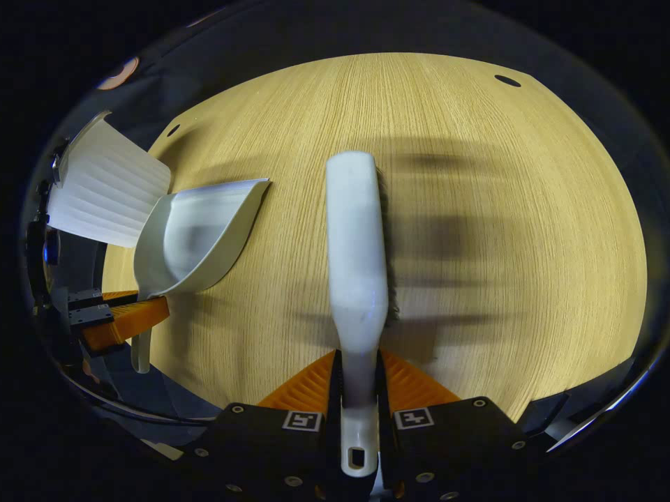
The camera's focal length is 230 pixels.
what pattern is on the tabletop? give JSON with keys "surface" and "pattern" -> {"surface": "tabletop", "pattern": "wood grain"}
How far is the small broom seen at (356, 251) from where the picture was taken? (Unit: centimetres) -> 11.8
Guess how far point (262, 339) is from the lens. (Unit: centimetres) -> 17.8
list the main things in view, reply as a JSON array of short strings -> ["white brush", "dustpan", "white ribbed bin", "wooden table", "gripper with orange fingers", "second gripper with orange fingers"]
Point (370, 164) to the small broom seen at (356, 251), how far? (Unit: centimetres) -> 6.4
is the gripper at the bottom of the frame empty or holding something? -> holding something
